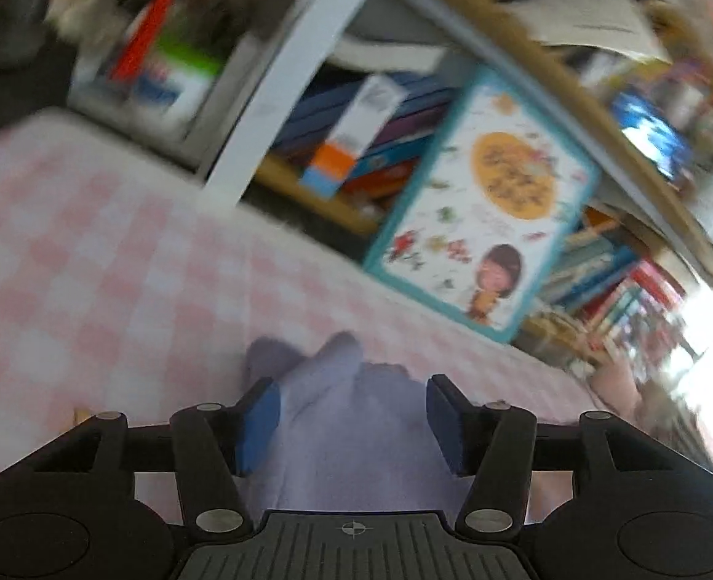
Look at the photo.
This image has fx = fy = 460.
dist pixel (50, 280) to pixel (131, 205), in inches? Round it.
5
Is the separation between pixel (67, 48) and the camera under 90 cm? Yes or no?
yes
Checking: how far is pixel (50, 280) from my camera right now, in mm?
224
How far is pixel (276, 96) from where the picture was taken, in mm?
414
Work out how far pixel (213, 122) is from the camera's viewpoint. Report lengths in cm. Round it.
48
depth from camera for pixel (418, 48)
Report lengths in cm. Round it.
45
